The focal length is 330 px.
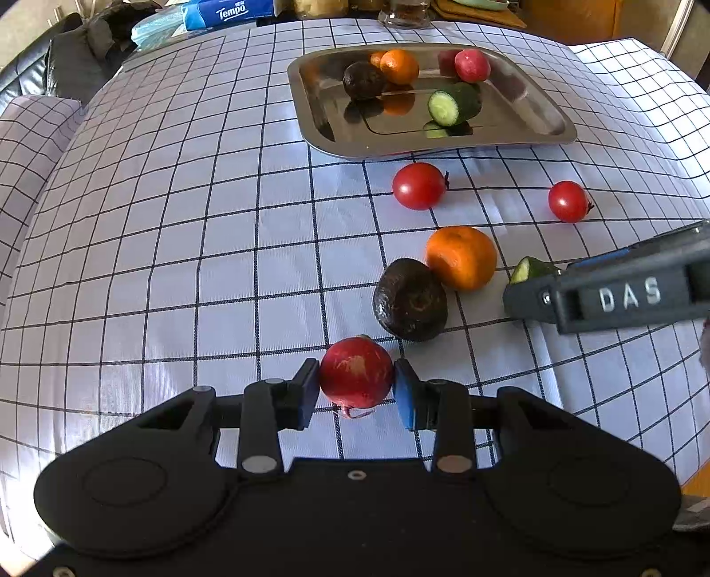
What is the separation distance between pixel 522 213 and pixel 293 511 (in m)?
0.250

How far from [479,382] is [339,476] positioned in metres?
0.143

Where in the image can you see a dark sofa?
[44,75]

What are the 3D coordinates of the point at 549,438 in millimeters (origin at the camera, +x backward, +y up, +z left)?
(-62, -34, -44)

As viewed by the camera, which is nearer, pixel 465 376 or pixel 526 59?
pixel 465 376

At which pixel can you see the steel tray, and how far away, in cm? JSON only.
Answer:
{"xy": [444, 143], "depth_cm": 21.6}

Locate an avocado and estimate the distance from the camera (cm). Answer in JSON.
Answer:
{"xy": [410, 300], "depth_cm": 16.9}

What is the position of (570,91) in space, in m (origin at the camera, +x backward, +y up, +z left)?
(-0.333, 0.281, -0.299)

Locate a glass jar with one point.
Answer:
(405,13)

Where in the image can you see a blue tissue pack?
(230,13)

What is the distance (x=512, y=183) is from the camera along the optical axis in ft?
0.801

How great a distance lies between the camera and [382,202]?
0.760ft

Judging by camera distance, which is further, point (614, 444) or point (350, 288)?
point (350, 288)

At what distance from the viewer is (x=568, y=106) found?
312 mm

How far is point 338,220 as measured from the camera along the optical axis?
22.4 centimetres

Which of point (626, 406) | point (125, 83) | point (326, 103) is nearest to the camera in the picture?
point (626, 406)

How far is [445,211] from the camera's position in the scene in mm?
228

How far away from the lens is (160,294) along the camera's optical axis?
0.200 m

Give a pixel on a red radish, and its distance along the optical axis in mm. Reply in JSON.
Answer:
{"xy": [356, 375], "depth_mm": 141}

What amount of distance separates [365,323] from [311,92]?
0.713ft

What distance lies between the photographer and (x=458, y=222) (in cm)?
22.5

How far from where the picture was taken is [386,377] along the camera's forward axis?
144mm

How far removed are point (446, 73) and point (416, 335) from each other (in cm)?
31.5
